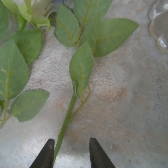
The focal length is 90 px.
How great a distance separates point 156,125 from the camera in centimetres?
12.8

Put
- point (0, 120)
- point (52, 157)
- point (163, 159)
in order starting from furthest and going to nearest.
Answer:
point (163, 159)
point (0, 120)
point (52, 157)

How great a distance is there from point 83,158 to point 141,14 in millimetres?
185

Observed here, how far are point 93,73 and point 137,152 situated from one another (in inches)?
4.15

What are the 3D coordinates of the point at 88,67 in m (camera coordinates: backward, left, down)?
(-0.090, -0.003, -0.014)

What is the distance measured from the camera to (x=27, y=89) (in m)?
0.120

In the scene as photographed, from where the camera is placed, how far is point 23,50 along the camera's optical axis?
0.108m

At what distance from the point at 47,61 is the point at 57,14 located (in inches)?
2.15

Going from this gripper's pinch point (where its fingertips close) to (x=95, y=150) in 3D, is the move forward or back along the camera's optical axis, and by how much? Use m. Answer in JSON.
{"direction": "back", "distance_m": 0.018}

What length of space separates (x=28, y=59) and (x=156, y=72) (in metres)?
0.164

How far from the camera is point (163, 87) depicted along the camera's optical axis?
133 mm

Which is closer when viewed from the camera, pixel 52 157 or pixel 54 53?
pixel 52 157

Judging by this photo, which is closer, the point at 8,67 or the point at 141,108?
the point at 8,67

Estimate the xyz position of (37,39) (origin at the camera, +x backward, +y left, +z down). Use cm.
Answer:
(-11.3, 5.9, -5.2)

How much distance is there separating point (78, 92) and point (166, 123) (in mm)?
116

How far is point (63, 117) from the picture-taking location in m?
0.119

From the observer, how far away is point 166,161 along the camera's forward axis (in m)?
0.124

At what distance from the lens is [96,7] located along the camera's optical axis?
0.378 feet

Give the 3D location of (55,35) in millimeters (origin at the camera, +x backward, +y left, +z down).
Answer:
(-124, 39, -61)

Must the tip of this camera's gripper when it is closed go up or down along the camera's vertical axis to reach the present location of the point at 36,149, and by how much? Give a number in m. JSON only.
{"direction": "down", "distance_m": 0.026}

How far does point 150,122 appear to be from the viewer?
12.8 cm

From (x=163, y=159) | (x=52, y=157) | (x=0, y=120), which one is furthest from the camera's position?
(x=163, y=159)

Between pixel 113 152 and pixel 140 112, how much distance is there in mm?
57

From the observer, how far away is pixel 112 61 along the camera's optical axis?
0.131 meters

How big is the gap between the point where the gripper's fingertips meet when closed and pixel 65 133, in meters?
0.028

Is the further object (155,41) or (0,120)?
(155,41)

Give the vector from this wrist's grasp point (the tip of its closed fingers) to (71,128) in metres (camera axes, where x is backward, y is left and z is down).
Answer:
(-0.026, 0.005, 0.000)
